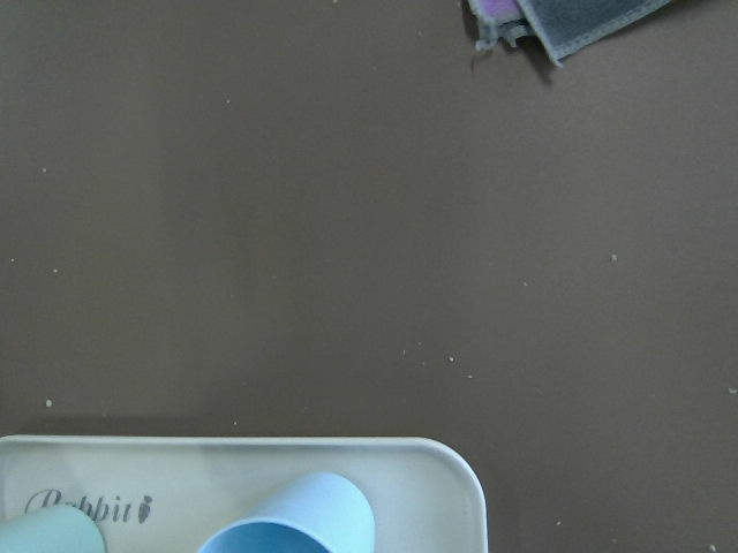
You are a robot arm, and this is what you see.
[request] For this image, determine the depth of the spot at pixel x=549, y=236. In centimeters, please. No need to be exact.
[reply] Looks like 27 cm.
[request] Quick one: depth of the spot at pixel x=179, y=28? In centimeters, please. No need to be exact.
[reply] Around 31 cm.
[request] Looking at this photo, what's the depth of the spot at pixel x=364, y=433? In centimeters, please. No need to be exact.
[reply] Somewhere near 29 cm.
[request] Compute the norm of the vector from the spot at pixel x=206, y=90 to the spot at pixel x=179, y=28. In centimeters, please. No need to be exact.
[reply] About 4 cm, straight-line.
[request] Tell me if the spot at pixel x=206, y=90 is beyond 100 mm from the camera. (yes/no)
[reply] Yes.
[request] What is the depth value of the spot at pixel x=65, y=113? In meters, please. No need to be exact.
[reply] Maybe 0.32 m.
